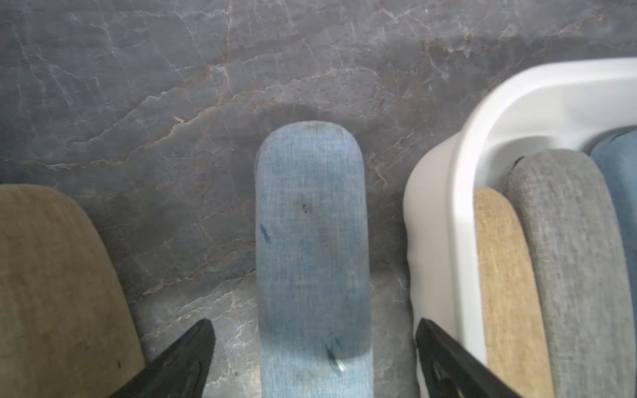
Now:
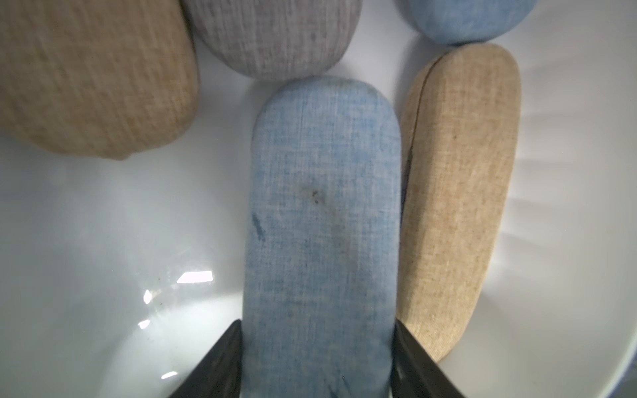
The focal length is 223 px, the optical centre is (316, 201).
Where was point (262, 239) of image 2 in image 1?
moved
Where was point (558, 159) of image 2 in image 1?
out of view
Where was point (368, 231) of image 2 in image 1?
moved
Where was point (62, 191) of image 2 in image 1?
out of view
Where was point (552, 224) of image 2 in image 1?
out of view
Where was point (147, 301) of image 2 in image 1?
out of view
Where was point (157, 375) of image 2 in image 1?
out of view
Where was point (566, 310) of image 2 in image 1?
out of view
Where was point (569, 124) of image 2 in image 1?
out of view
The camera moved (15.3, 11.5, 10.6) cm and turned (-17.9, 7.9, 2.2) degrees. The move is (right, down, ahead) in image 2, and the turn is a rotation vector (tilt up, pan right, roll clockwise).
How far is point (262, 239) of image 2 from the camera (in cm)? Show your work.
Match in image 1: it moved, so can't triangulate
Estimated depth ≈ 7.9 cm
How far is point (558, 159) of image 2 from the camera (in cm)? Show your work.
Match in image 1: out of view, so can't triangulate
Estimated depth ≈ 11.2 cm
